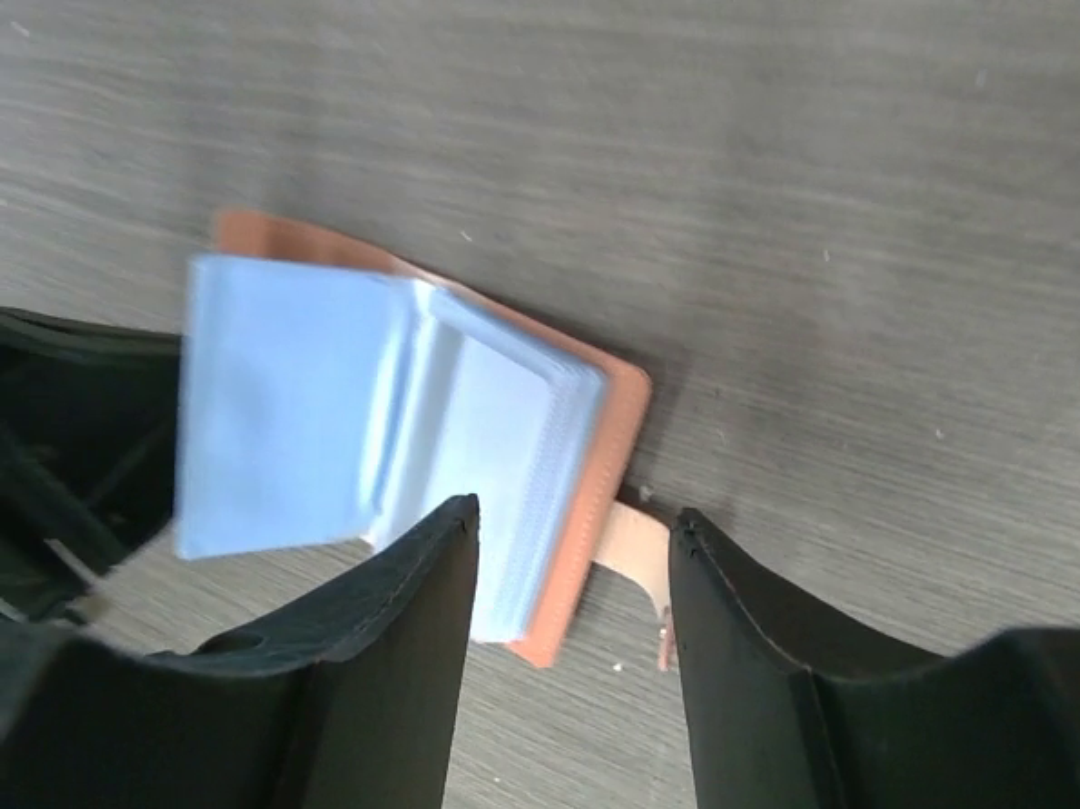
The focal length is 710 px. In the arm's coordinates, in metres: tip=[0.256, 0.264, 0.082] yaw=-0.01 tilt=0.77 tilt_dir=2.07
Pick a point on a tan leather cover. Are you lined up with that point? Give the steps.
Tan leather cover: pixel (247, 234)
Going straight down, the gripper lands at: (670, 453)
Error right in the picture ≈ -0.154 m
Error up in the picture ≈ 0.063 m
Picture right, in the arm's axes = (cos(yaw), sin(yaw)) = (cos(-0.01), sin(-0.01)) = (1.000, -0.010)
Picture up, in the arm's axes = (-sin(yaw), cos(yaw)) = (0.010, 1.000)
Move = error right · picture right + error up · picture up = -0.154 · (1.000, -0.010) + 0.063 · (0.010, 1.000) = (-0.153, 0.065) m
Target = tip + move = (0.256, 0.264) + (-0.153, 0.065) = (0.103, 0.329) m
Length of the move = √((-0.153)² + 0.065²) = 0.166 m
Lined up (within 0.02 m)? 0.166 ≥ 0.02, so no
